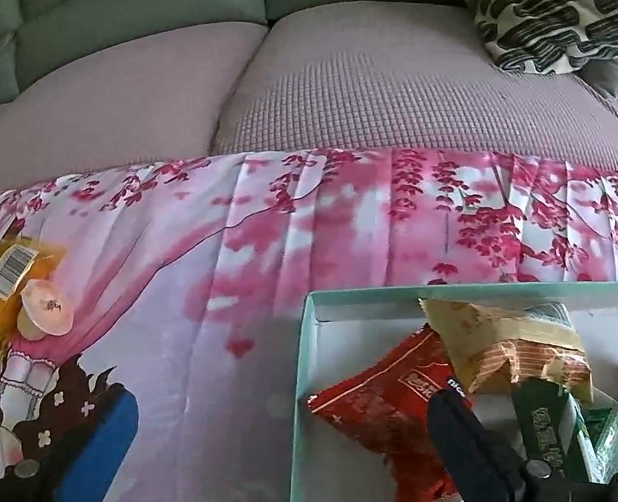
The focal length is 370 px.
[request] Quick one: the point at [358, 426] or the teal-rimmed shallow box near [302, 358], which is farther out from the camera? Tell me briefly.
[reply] The teal-rimmed shallow box near [302, 358].
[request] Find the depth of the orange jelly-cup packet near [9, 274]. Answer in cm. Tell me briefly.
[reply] That's 21.1 cm.
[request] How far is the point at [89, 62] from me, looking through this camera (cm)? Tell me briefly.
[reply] I'd say 66.2 cm.
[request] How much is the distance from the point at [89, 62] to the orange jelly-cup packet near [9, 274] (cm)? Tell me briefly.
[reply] ~70.5 cm
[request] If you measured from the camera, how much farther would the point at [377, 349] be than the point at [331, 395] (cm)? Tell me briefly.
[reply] 4.0 cm behind.
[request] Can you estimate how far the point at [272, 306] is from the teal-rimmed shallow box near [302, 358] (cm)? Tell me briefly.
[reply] Roughly 5.4 cm.
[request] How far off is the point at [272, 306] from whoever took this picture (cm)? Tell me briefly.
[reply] Close to 22.1 cm.
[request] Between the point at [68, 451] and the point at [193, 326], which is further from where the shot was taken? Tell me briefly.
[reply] My answer is the point at [193, 326].
